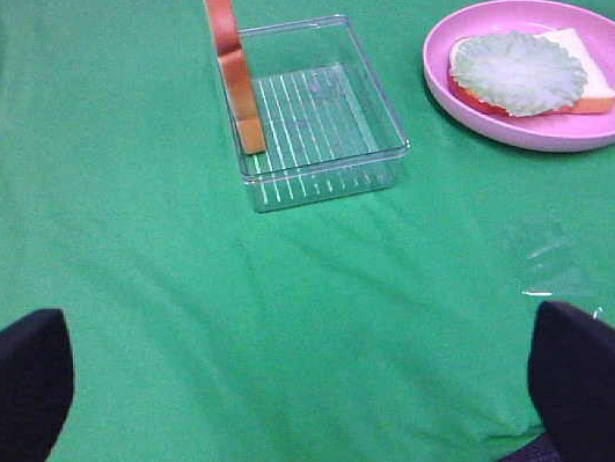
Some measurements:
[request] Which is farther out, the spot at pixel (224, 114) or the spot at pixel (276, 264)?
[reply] That's the spot at pixel (224, 114).
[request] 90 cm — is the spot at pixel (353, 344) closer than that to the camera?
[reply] yes
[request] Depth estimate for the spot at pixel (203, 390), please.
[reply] Somewhere near 37.4 cm.
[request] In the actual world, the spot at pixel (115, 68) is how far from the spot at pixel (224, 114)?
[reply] It's about 13.9 cm.
